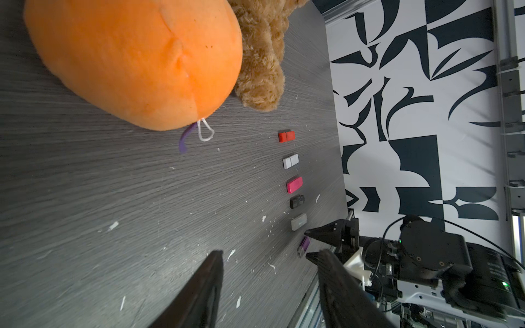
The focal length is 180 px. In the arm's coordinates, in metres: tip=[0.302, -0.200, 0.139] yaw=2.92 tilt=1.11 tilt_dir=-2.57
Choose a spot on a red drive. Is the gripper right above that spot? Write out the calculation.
Red drive: at (286, 136)
Spot straight below the gripper: (157, 237)
Error right in the picture ≈ 0.217 m
Error up in the picture ≈ 0.146 m
Picture right, in the arm's axes = (cos(yaw), sin(yaw)) = (cos(2.92), sin(2.92)) = (-0.976, 0.220)
Picture up, in the arm's axes = (-sin(yaw), cos(yaw)) = (-0.220, -0.976)
Move = error right * picture right + error up * picture up = 0.217 * (-0.976, 0.220) + 0.146 * (-0.220, -0.976) = (-0.244, -0.095) m
Goal = tip + move = (0.302, -0.200) + (-0.244, -0.095) = (0.058, -0.295) m
Distance to move = sqrt((-0.244)^2 + (-0.095)^2) = 0.262 m
Lined up (within 0.02 m)? 0.262 >= 0.02, so no
